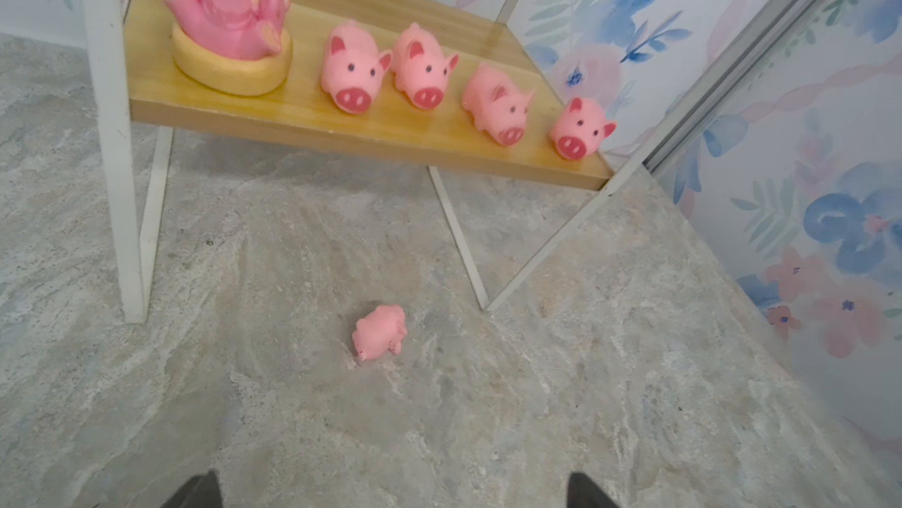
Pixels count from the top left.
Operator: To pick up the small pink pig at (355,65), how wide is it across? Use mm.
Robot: 30mm
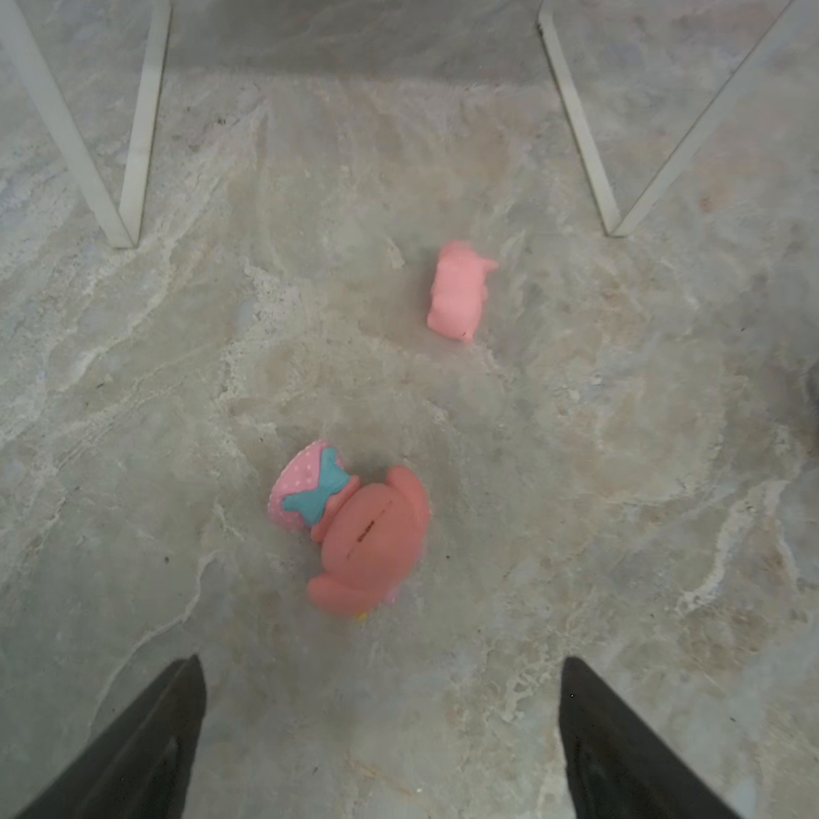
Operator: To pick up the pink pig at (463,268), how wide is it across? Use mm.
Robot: 27mm
